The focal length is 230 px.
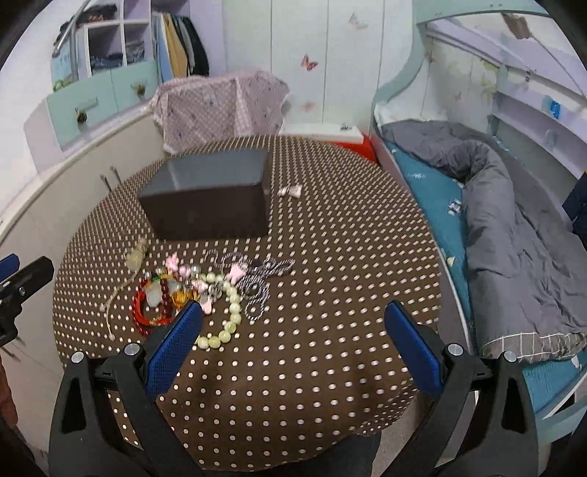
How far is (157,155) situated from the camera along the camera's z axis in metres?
0.955

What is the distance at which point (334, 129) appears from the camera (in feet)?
4.743

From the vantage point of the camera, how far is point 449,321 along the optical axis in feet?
1.648

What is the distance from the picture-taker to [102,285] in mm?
193

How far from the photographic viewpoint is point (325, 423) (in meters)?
0.114

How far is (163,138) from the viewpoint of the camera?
975 millimetres

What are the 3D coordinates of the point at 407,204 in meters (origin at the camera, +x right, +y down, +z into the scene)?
(0.160, -0.048, 0.287)

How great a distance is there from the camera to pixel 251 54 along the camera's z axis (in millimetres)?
1210

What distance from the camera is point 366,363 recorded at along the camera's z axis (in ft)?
0.478

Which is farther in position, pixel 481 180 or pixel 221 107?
pixel 221 107

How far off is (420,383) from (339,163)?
1.185 feet

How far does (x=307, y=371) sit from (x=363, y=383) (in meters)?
0.042

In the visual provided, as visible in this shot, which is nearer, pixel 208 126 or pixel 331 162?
pixel 331 162

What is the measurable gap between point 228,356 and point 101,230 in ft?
0.965

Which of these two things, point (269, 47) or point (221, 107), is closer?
point (221, 107)

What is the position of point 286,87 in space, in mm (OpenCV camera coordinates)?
(-41, -1039, 1308)

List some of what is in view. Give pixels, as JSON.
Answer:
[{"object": "bed", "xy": [514, 228]}]

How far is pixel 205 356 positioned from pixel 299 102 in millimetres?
1728
